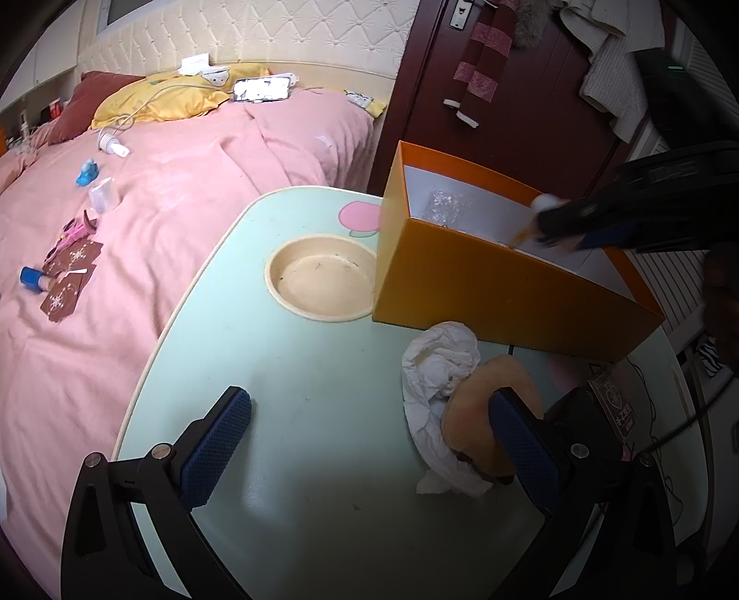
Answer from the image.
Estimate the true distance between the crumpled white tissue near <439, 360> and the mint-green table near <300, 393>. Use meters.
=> Somewhere around 0.064 m.
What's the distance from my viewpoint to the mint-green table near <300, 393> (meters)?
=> Maybe 0.123 m.
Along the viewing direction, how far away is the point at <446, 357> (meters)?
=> The depth is 0.123 m.
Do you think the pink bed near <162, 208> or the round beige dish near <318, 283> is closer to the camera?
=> The round beige dish is closer.
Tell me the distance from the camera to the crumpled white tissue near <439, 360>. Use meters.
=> Depth: 0.121 m.
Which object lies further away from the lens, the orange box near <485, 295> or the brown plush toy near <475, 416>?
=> It's the orange box.
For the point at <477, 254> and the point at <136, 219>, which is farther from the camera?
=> Probably the point at <136, 219>.
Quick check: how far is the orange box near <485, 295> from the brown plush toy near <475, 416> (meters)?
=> About 0.061 m apart.
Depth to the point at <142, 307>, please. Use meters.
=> Depth: 0.182 m.
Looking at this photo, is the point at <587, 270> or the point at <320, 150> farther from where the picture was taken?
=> The point at <320, 150> is more distant.
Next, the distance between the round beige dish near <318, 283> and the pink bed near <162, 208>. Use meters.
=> That's roughly 0.250 m.
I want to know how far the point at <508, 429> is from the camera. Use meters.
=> 0.086 m.
